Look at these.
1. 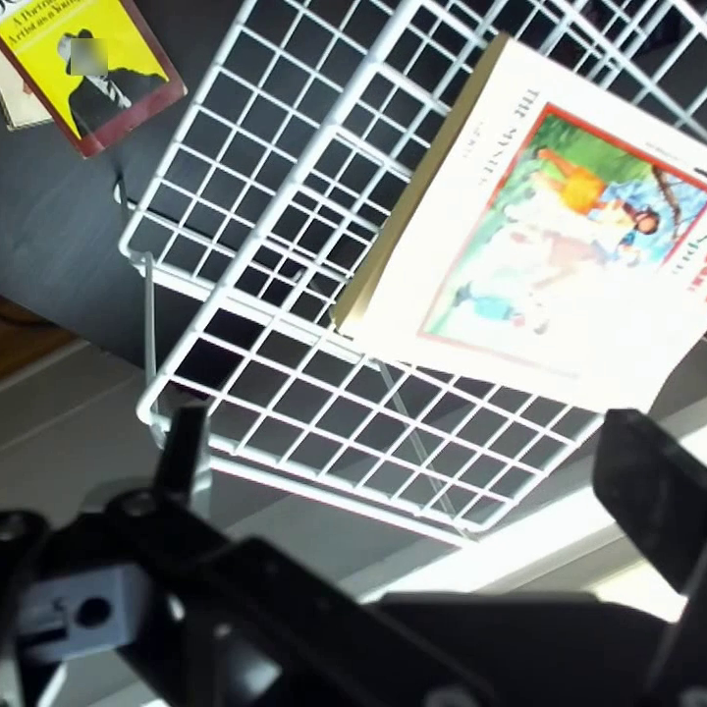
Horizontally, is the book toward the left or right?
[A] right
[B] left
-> A
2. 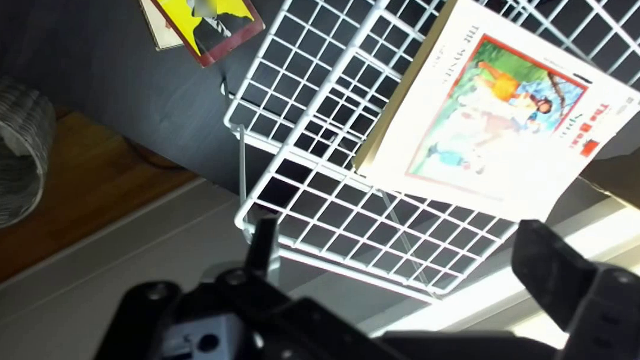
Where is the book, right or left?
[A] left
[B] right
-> B
